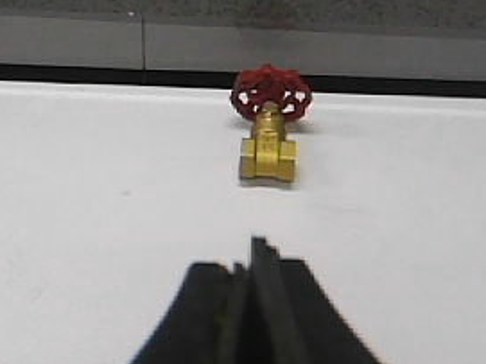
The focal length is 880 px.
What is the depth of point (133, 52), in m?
0.61
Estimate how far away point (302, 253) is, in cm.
48.8
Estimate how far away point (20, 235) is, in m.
0.49
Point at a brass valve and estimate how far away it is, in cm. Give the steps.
Location: (268, 151)
Edge pixels: (246, 139), (294, 143)
Apparent size = √((294 − 246)² + (143 − 139)²) = 48 px
True size ≈ 2.9 cm
Distance from the camera = focal length × true size ÷ apparent size = 880 × 2.9 ÷ 48 = 53.2 cm
